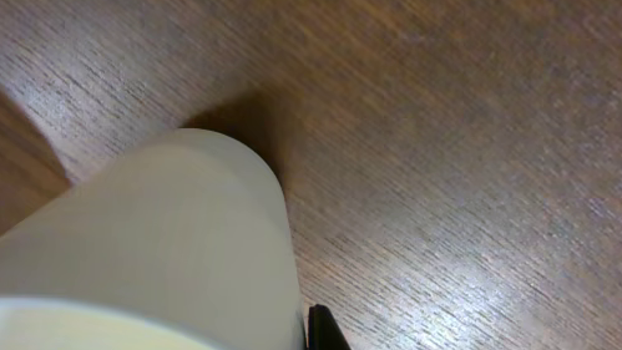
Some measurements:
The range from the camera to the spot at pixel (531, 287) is 13.8cm.
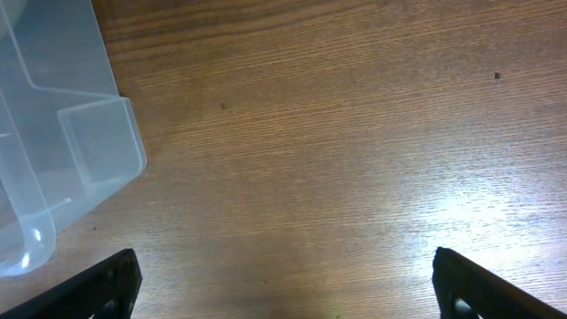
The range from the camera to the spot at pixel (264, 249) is 28.9cm.
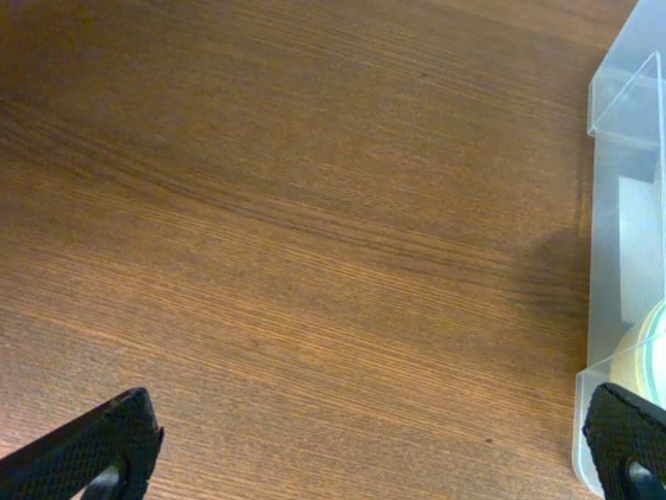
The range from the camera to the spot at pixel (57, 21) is 40.5cm.
